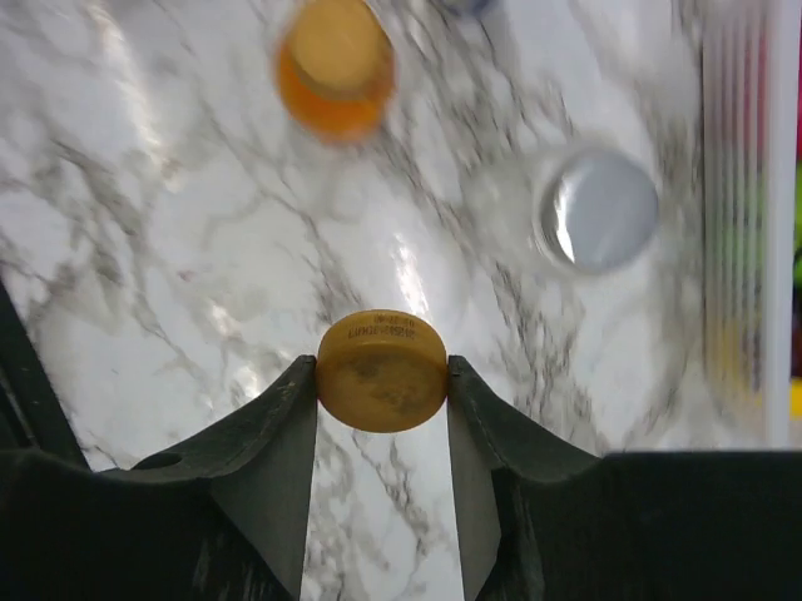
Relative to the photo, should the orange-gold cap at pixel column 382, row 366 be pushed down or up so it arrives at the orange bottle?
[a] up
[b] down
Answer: a
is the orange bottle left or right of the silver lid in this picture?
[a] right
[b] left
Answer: b
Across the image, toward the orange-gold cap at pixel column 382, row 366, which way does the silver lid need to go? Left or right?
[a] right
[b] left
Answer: b
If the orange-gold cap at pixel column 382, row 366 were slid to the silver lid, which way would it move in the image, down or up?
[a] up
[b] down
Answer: a
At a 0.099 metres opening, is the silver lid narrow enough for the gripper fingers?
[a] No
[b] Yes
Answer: b
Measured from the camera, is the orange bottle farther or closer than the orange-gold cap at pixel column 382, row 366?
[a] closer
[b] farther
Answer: b
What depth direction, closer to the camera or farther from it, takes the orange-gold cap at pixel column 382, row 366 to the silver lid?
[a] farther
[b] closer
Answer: a
